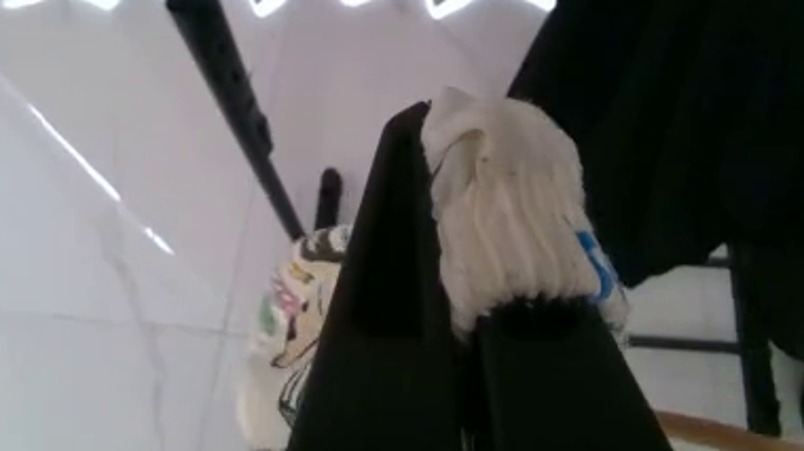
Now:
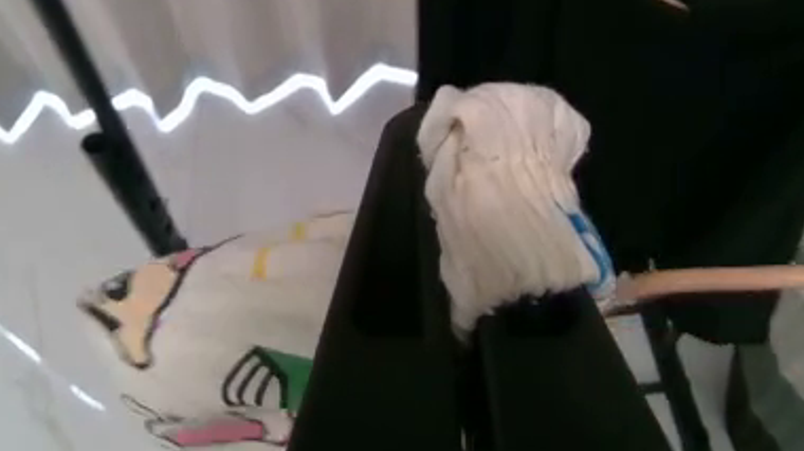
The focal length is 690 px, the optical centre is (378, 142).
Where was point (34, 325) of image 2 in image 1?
[113, 174]
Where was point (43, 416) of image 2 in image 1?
[113, 262]
